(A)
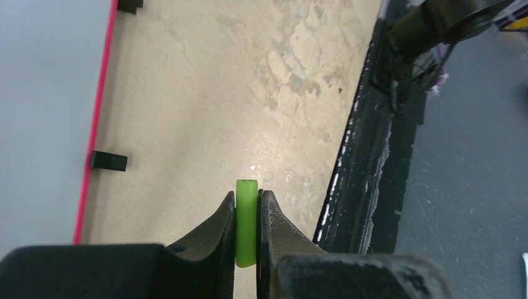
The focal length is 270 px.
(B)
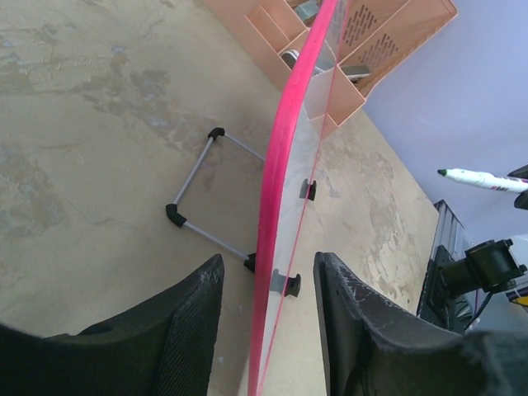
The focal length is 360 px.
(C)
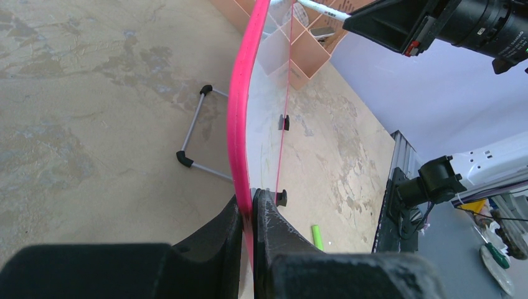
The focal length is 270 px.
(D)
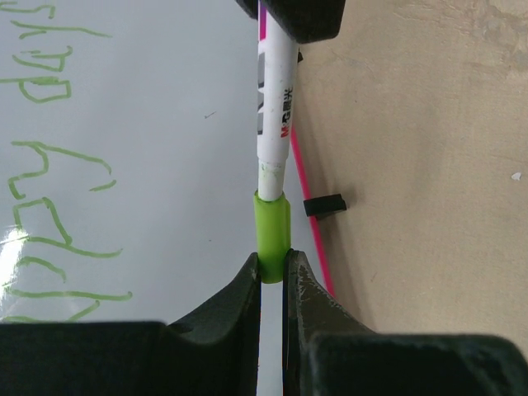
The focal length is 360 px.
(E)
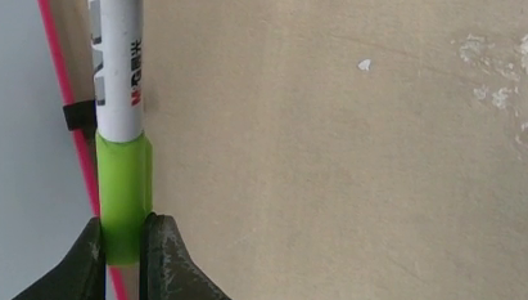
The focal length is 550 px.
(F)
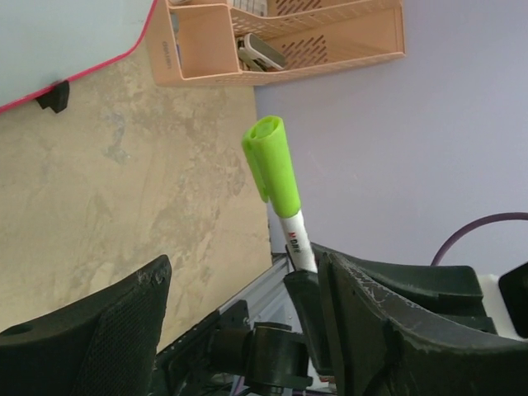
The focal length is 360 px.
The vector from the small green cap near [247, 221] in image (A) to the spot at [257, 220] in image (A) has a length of 5 mm.
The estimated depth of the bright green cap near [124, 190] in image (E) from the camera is 124 mm.
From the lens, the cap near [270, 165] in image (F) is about 119 mm away.
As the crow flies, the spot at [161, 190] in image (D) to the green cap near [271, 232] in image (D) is 157 mm.
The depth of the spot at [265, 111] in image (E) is 285 mm.
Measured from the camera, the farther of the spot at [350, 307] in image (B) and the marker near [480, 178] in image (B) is the marker near [480, 178] in image (B).
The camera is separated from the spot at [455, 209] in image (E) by 263 mm.
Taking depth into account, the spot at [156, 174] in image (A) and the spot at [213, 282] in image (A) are 202 mm apart.
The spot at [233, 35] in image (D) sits 329 mm from the camera.
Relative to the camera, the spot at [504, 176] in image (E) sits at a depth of 260 mm.
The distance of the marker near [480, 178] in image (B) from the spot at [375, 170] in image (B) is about 552 mm.
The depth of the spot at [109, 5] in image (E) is 96 mm.
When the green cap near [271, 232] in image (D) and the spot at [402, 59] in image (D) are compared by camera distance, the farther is the spot at [402, 59] in image (D).
